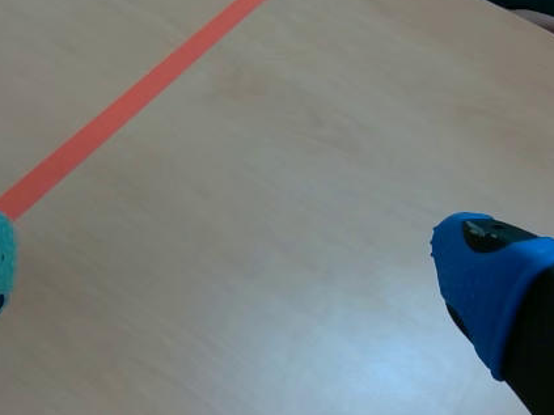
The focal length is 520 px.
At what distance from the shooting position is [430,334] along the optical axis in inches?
13.19

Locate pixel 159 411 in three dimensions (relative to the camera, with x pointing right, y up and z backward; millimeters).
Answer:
(-65, -113, -279)

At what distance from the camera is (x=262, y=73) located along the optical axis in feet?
1.457

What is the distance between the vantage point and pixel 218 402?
288 mm

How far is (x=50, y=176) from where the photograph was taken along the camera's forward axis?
1.147 ft

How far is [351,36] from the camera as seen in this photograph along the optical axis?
496 millimetres

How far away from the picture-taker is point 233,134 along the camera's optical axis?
0.401m

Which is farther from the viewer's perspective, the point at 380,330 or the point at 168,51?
the point at 168,51

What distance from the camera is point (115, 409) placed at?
0.906ft

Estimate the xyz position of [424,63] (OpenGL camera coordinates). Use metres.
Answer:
(0.141, 0.137, -0.491)

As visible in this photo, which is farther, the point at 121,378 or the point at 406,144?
the point at 406,144

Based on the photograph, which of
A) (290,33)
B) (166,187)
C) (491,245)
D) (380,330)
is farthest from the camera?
(290,33)

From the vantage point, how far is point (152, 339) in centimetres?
30.1

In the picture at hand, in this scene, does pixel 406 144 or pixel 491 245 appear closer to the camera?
pixel 491 245

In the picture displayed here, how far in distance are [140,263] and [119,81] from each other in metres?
0.165

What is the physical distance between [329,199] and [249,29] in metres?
0.194

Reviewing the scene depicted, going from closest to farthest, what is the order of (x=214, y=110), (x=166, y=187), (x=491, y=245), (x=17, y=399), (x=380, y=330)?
(x=491, y=245) < (x=17, y=399) < (x=380, y=330) < (x=166, y=187) < (x=214, y=110)

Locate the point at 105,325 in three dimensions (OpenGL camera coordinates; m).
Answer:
(-0.102, -0.070, -0.300)

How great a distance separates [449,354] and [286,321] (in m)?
0.109

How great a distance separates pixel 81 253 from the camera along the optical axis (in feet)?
1.059

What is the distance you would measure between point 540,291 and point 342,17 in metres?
0.473

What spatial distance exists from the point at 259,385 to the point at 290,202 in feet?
0.440

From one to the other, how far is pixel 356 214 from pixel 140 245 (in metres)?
0.156
